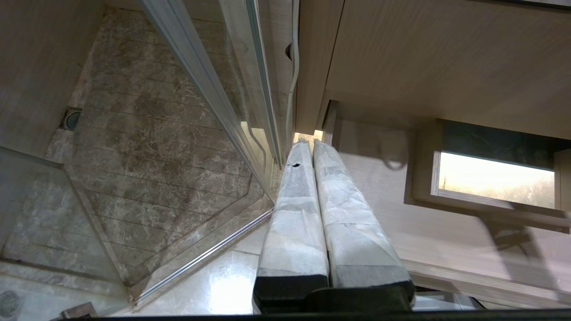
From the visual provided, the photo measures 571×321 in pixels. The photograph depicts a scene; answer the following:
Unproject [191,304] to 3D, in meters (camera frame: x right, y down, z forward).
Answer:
(-0.302, 0.453, 0.935)

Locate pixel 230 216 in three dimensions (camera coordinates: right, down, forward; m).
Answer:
(-0.184, 0.174, 0.989)

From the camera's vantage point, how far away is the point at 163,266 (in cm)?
94.6

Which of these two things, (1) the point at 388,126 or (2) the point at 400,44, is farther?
(1) the point at 388,126

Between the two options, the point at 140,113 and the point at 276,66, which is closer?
the point at 276,66

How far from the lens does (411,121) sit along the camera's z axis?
726mm

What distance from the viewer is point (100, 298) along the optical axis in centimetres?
91.1

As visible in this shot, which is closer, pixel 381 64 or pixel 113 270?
pixel 381 64

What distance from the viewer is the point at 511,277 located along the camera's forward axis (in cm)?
72.6

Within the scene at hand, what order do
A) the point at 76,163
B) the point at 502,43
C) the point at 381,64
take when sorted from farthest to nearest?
the point at 76,163, the point at 381,64, the point at 502,43

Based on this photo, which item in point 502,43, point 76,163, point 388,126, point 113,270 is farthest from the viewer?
point 76,163

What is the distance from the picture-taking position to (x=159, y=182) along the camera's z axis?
1.01 metres

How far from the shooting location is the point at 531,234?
746mm

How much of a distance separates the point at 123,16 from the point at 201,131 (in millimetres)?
625

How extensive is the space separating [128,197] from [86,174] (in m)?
0.18

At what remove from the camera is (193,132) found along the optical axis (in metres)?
1.06

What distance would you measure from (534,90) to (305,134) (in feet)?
1.69

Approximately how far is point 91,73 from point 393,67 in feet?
3.82

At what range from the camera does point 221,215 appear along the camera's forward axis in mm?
988

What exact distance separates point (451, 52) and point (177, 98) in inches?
37.19

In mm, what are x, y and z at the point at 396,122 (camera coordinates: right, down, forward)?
(293, -111, 751)

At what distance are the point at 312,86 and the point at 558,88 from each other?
39.4 centimetres

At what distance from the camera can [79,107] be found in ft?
3.60
